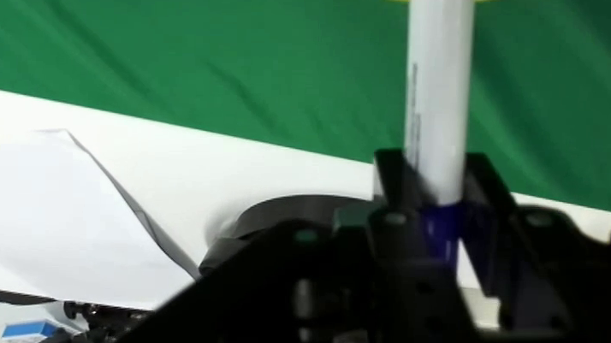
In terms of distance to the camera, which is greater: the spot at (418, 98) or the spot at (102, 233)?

The spot at (102, 233).

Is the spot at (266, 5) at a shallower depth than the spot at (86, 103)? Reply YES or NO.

YES.

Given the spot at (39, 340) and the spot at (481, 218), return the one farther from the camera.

The spot at (39, 340).

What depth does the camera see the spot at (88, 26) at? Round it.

32 cm.

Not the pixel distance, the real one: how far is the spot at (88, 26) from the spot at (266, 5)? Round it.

10 cm.

